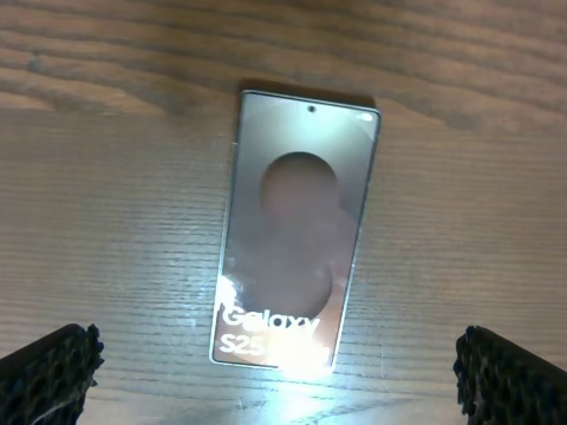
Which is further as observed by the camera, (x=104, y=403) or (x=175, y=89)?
(x=104, y=403)

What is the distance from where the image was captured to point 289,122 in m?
0.206

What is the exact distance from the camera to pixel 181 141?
0.697 feet

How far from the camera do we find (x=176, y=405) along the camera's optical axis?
0.806ft

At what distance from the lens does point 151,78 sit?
204mm

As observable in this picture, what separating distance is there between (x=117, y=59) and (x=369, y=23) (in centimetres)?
13.6

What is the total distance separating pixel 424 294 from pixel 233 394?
0.457 ft

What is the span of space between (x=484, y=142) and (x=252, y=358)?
19.0 centimetres

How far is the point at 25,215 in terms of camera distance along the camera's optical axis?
213 millimetres

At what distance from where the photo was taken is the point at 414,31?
0.690ft

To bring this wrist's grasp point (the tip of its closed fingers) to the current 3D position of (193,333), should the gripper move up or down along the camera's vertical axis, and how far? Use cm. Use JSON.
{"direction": "down", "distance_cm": 4.1}

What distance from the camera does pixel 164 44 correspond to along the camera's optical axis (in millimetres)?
201

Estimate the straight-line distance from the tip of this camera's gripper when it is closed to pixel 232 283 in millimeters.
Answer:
131

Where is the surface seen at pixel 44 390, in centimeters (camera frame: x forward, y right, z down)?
(7.9, -5.0, 3.7)

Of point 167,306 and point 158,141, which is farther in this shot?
point 167,306

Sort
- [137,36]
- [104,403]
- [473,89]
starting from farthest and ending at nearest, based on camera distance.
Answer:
1. [104,403]
2. [473,89]
3. [137,36]

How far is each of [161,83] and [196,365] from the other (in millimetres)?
170

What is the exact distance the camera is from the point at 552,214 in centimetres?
24.0

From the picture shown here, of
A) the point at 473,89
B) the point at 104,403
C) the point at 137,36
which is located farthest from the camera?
the point at 104,403

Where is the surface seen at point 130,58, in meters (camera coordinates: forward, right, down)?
(0.201, -0.081, -0.081)

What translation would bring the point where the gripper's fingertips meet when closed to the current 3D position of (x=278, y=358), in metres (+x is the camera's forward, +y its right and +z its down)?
(0.140, -0.001, 0.056)

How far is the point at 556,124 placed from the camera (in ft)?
0.749

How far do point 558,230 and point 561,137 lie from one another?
58mm

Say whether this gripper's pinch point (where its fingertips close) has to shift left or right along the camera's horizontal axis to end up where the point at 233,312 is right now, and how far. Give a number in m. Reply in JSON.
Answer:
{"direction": "left", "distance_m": 0.028}

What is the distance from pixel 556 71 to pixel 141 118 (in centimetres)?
23.8

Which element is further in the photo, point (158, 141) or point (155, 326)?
point (155, 326)

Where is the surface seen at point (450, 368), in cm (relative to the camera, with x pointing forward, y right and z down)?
(25.7, 11.2, 10.5)
